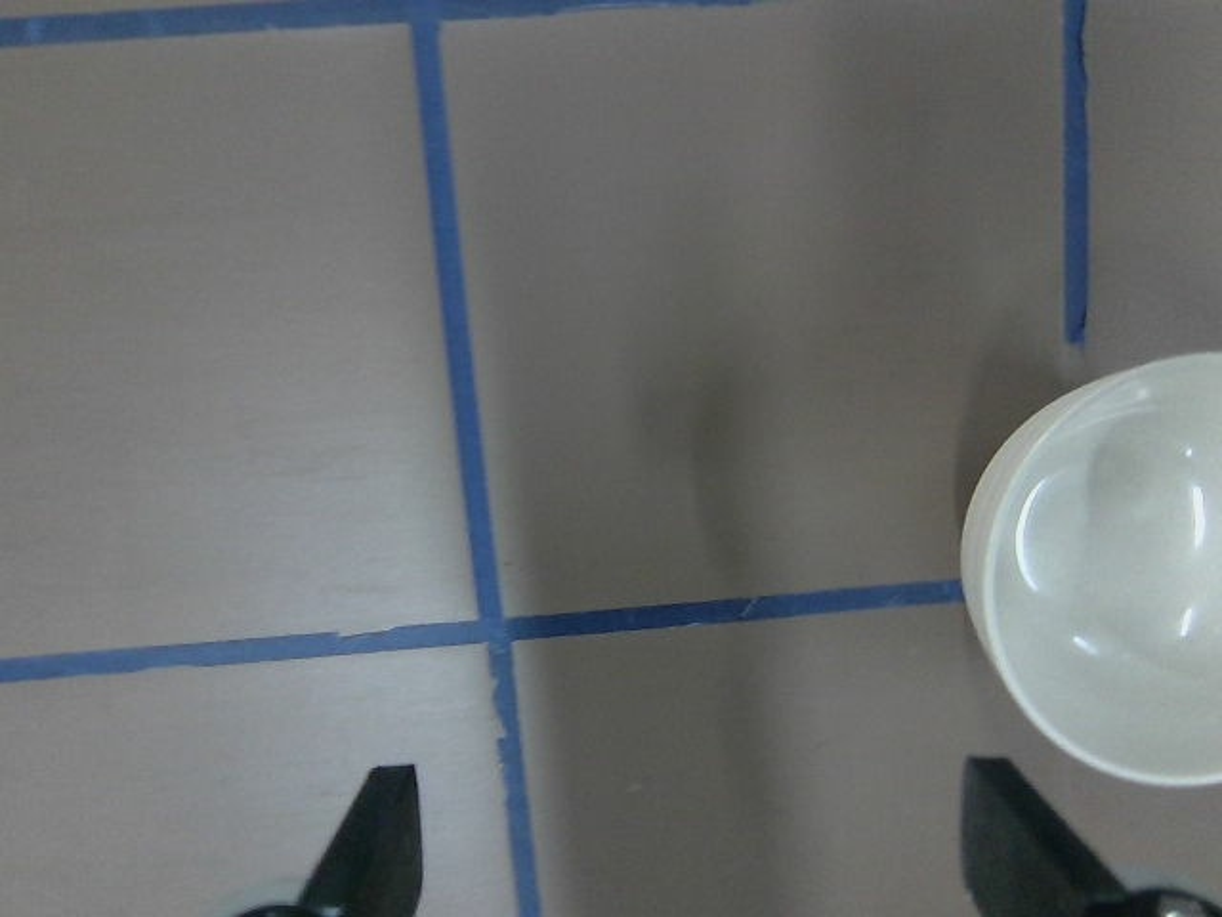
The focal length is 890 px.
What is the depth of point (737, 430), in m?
0.35
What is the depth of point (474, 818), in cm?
37.2
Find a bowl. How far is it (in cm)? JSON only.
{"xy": [1093, 530], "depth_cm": 36.0}
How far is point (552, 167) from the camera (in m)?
0.34
